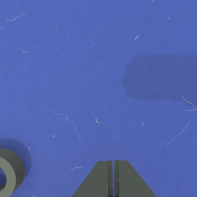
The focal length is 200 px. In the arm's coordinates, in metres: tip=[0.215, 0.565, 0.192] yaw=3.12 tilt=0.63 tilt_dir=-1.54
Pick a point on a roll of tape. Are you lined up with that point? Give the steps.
Roll of tape: at (9, 168)
Spot straight below the gripper: (116, 128)
Offset right in the image ~ -0.106 m
Offset up in the image ~ -0.034 m
Image right, in the arm's axes = (cos(yaw), sin(yaw)) = (cos(3.12), sin(3.12)) = (-1.000, 0.022)
Image up, in the arm's axes = (-sin(yaw), cos(yaw)) = (-0.022, -1.000)
Move = offset right * image right + offset up * image up = -0.106 * (-1.000, 0.022) + (-0.034) * (-0.022, -1.000) = (0.107, 0.032) m
Target = tip + move = (0.215, 0.565) + (0.107, 0.032) = (0.322, 0.597) m
Distance to move = sqrt(0.107**2 + 0.032**2) = 0.112 m
Lined up (within 0.02 m)? 0.112 >= 0.02, so no
